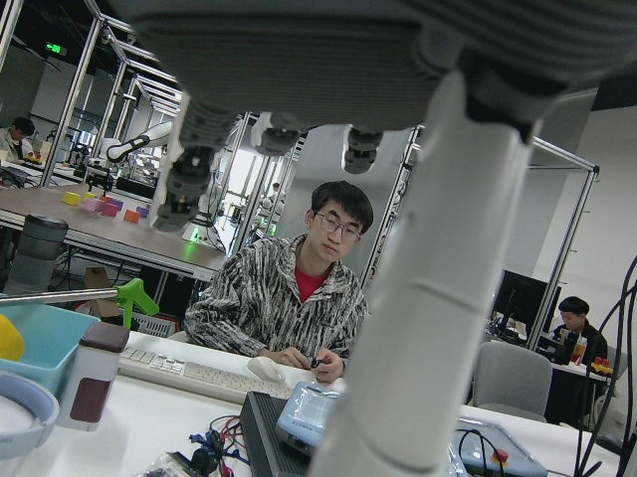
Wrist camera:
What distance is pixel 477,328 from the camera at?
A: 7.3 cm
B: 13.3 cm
A: 7.3 cm
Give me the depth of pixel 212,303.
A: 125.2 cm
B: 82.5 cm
A: 125.2 cm
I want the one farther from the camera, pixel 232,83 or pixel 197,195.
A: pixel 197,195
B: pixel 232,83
A: pixel 197,195
